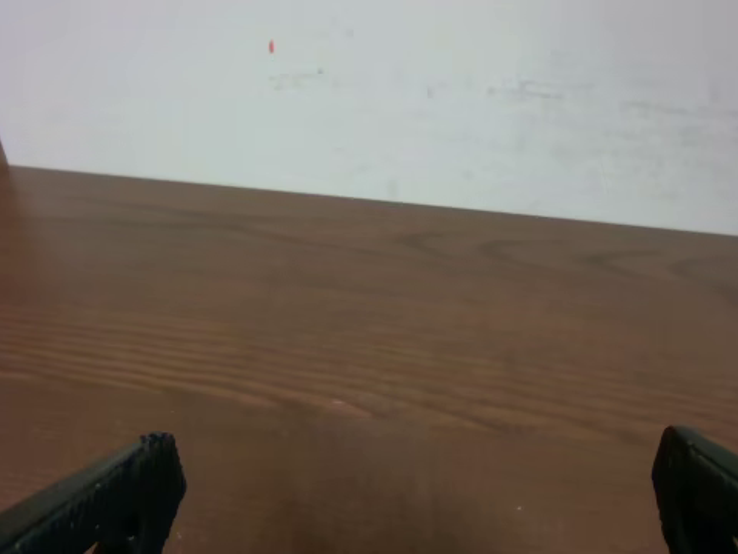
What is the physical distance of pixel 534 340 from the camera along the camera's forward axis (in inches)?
15.62

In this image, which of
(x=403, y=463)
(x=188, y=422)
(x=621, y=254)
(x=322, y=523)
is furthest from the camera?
(x=621, y=254)

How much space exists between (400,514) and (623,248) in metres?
0.41

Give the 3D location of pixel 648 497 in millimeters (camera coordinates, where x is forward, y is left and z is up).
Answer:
(275, -161, -128)

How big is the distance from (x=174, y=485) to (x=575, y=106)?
0.56 meters

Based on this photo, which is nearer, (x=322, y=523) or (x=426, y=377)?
(x=322, y=523)

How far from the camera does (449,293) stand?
45.5 centimetres

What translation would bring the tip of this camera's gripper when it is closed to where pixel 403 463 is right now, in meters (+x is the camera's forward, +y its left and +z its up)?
(0.200, -0.015, -0.077)

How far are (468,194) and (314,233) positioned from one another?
19.6 cm

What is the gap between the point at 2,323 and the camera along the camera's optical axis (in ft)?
1.33

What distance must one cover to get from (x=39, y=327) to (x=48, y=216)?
0.727 feet

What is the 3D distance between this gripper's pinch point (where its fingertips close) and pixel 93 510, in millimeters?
50

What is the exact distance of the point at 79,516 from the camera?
7.1 cm

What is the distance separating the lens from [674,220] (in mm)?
577

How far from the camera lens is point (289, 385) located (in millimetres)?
351

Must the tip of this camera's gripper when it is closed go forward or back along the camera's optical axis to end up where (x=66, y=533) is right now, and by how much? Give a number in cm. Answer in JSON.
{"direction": "back", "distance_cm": 2.6}

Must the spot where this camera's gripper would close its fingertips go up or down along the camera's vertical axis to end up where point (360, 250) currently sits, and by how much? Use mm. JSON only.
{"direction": "up", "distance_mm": 62}

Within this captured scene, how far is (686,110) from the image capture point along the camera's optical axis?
51.3 cm

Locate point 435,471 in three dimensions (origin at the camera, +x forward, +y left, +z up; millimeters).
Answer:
(291, -40, -114)

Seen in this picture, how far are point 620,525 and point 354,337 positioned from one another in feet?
0.72

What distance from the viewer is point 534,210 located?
60.1 cm

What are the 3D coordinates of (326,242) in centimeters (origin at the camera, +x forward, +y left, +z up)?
(53.2, 4.3, 3.6)

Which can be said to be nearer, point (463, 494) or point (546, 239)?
point (463, 494)

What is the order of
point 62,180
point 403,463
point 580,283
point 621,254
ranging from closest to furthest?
point 403,463, point 580,283, point 621,254, point 62,180

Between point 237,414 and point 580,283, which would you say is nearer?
point 237,414

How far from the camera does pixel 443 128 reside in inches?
22.45

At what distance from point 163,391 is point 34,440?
0.240 feet
